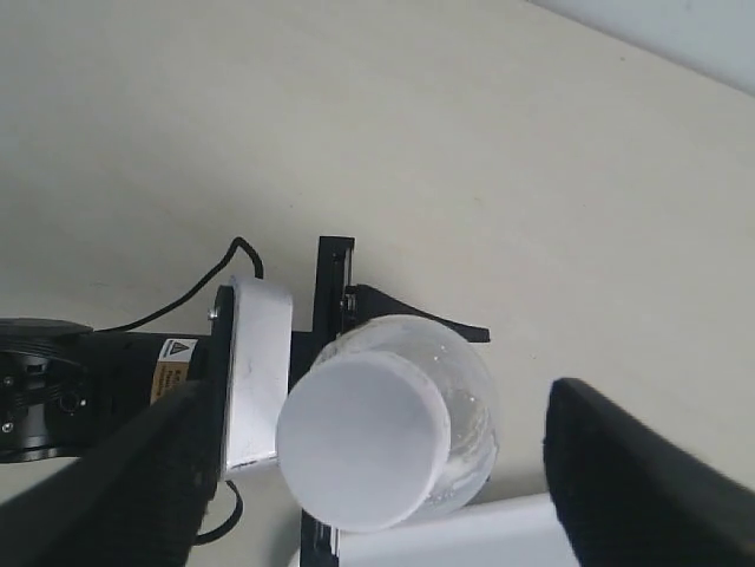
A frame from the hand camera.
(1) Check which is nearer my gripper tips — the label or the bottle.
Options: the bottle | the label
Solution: the bottle
